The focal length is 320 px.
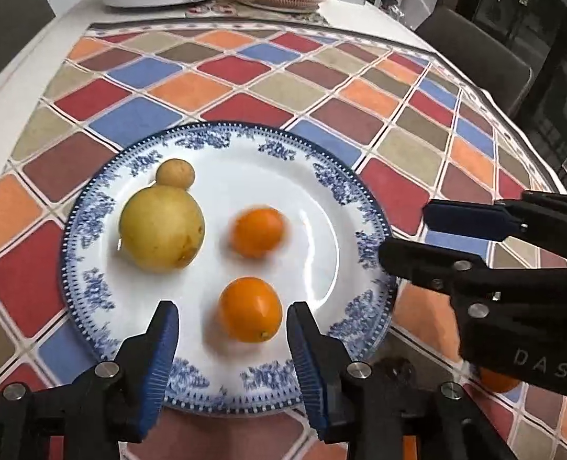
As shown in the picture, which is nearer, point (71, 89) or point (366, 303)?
point (366, 303)

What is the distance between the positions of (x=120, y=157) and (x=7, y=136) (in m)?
0.15

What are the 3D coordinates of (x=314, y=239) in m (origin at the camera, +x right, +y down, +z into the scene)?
(0.021, 0.006, 0.217)

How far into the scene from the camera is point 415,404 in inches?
2.65

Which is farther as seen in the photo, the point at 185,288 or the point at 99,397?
the point at 185,288

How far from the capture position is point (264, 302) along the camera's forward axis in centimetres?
15.2

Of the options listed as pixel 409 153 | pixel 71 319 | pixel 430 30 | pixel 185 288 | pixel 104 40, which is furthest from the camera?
pixel 430 30

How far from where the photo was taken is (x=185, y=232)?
0.16m

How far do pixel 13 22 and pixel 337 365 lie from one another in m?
0.85

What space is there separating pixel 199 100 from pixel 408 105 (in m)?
0.27

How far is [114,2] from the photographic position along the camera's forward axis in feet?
1.42

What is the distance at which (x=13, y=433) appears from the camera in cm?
4.0

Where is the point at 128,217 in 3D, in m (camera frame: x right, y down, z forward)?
(-0.079, -0.006, 0.151)

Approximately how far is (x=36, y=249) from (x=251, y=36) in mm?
421

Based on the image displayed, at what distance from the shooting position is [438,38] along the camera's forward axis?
0.66 m

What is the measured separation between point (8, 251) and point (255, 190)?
0.19m

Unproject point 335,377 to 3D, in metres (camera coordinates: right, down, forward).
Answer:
(0.015, 0.038, 0.078)

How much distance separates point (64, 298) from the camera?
0.14 m

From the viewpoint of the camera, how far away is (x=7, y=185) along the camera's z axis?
0.19 meters

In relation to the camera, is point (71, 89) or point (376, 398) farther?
point (71, 89)

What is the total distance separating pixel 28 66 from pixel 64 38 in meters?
0.10

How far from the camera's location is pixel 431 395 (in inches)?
2.74

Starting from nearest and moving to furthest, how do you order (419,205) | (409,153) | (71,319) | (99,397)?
(99,397) < (71,319) < (419,205) < (409,153)
